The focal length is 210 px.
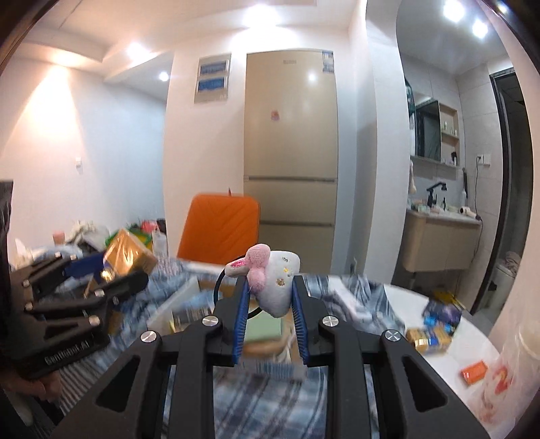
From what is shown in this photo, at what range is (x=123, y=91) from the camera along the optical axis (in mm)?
1962

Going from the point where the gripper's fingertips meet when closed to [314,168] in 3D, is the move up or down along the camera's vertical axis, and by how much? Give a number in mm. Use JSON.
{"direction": "up", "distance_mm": 356}

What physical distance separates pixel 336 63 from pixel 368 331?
75.46 inches

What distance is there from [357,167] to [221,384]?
5.259 ft

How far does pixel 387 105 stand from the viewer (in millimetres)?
960

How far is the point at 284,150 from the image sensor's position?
3.467 ft

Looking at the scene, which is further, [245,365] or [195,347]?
[245,365]

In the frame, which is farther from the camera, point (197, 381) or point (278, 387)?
point (278, 387)

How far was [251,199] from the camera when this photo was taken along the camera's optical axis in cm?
72.2

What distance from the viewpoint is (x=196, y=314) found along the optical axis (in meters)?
0.286

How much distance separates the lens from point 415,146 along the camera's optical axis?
1.404 metres

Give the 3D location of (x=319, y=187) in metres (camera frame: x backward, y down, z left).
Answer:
(-1.083, -0.215, -0.266)

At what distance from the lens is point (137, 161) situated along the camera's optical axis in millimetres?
2664

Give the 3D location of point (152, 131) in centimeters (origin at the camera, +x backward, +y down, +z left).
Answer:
(-280.0, -161.6, 197.9)

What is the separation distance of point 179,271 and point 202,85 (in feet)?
5.631

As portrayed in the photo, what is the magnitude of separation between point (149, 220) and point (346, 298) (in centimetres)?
353.9

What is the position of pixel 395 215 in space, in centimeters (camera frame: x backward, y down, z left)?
(-112.1, -7.8, -78.0)

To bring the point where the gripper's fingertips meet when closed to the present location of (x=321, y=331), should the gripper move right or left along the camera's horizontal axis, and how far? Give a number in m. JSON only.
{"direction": "right", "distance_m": 0.020}

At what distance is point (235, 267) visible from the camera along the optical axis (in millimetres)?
128

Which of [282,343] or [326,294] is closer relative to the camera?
[282,343]

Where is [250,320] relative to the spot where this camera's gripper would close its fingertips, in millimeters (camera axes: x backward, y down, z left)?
(-185, 115, 33)

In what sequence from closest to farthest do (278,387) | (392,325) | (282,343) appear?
(278,387), (282,343), (392,325)

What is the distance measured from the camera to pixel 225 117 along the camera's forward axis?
1522mm

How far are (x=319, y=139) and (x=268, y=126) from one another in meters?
0.284

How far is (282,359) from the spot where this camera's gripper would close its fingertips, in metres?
0.183

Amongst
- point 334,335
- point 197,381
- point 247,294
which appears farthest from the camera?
point 247,294

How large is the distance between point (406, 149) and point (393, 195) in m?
0.309
